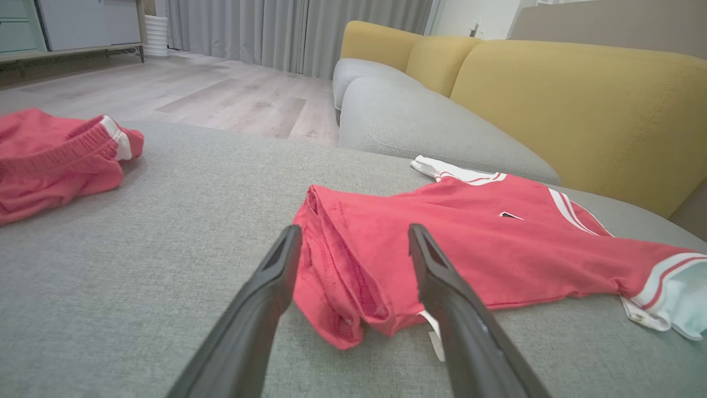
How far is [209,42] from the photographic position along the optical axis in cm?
311.4

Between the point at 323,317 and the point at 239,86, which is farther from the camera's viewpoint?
the point at 239,86

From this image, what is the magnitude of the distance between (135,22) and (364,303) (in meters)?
3.032

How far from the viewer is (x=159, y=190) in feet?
0.778

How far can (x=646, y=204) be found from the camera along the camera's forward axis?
654 mm

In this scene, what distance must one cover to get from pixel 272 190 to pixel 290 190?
18 millimetres

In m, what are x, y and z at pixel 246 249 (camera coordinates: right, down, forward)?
(-0.079, 0.028, 0.199)

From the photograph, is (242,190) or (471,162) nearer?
(242,190)

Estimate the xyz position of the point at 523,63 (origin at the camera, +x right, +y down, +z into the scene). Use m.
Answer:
(0.635, -0.552, 0.988)

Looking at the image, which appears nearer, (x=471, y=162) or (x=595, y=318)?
(x=595, y=318)

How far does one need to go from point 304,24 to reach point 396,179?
3.512 m

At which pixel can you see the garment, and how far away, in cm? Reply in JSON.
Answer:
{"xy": [469, 244], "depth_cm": 20.9}

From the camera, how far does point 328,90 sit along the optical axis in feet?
8.885

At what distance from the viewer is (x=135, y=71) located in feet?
6.494

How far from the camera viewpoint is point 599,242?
254 mm

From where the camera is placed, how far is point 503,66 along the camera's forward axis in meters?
1.111

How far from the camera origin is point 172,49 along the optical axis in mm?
3120

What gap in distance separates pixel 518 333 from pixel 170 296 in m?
0.229
